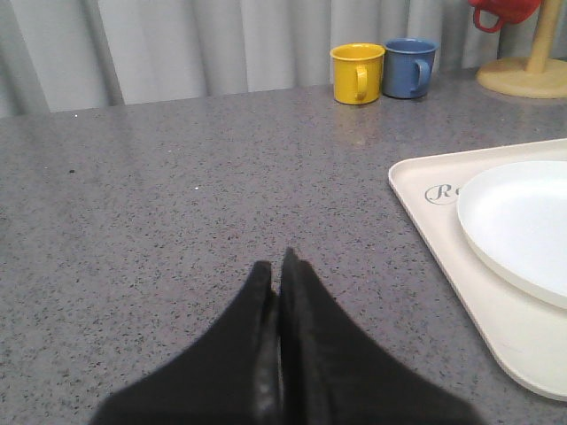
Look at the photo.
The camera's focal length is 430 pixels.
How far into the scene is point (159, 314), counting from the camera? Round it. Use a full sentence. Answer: The range from the camera to point (159, 314) is 0.32 m.
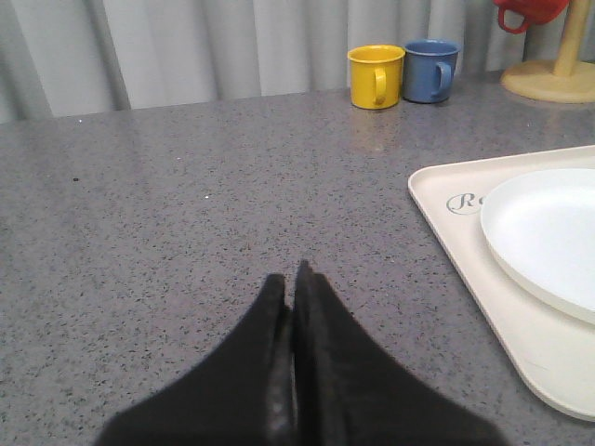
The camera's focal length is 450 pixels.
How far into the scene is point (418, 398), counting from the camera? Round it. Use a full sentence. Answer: The range from the camera to point (418, 398) is 0.07 m.
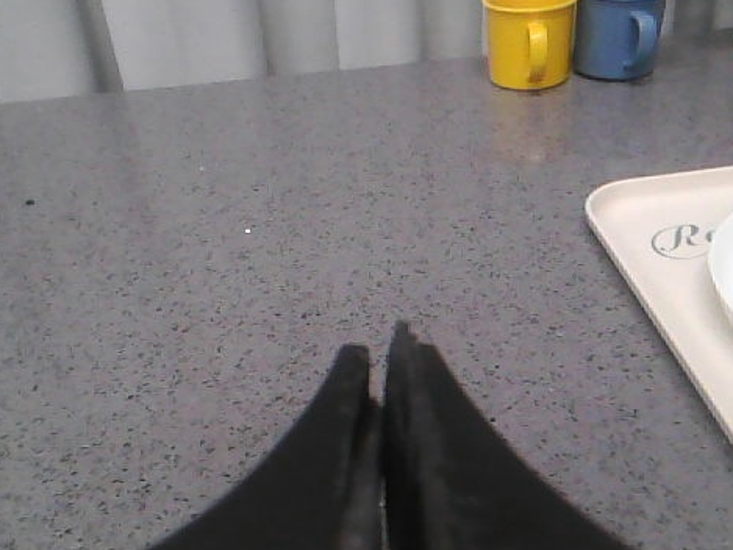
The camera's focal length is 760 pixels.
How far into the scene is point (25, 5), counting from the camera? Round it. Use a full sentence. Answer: The range from the camera to point (25, 5) is 0.67 m.
